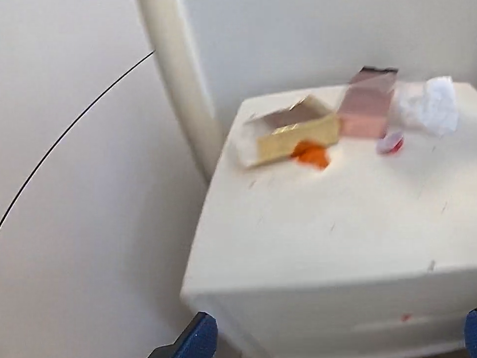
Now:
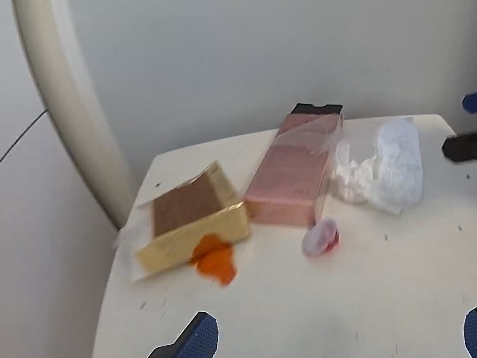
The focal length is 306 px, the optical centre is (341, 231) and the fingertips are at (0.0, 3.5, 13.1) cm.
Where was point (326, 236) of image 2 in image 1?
[395, 140]
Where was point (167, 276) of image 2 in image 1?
[273, 165]
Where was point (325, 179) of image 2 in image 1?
[392, 108]
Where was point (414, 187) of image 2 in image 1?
[452, 121]
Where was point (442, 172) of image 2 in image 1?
[471, 115]
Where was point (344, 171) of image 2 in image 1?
[405, 104]
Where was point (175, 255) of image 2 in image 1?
[285, 147]
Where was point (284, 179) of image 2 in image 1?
[364, 106]
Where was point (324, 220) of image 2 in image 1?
[392, 133]
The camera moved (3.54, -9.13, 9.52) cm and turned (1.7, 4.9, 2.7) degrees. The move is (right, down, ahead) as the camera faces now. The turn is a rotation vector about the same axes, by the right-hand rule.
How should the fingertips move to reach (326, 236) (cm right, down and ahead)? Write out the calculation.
In image 1: (395, 140)
Lens distortion: small
Corrected for the turn = (395, 140) rotated by (-1.7, -4.9, -2.7) degrees = (364, 149)
Parallax in y = 149 - 236 = -87 px
Pixels from centre = 149 - 231 = -82 px
Depth = (focal length · move down - pixels from centre · move ahead) / parallax = (306 · (-9.13) - (-82) · 9.52) / (-87) = (-2793.78 - (-780.64)) / (-87) = -2013.14 / (-87) = 23.1 cm
Right of the camera = (x - centre x) · depth / focal length = (326 - 341) · 23.1 / 306 = -1.1 cm
Down from the camera = (y - centre y) · depth / focal length = (236 - 231) · 23.1 / 306 = 0.4 cm
From the fingertips = (right, down, depth) - fingertips = (-1.1, 0.4, 23.1) - (0.0, 3.5, 13.1) = (-1.1, -3.1, 10.0) cm
Is that point where the fingertips would close? no
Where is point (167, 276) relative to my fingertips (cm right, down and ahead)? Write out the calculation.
In image 1: (273, 165)
Lens distortion: too large to triangulate
Estimated depth ≈ 21.1 cm
Right of the camera ≈ -13.8 cm
Down from the camera ≈ 3.5 cm
From the fingertips = (right, down, depth) - fingertips = (-13.8, 3.5, 21.1) - (0.0, 3.5, 13.1) = (-13.8, 0.0, 8.0) cm
Is that point where the fingertips would close? no
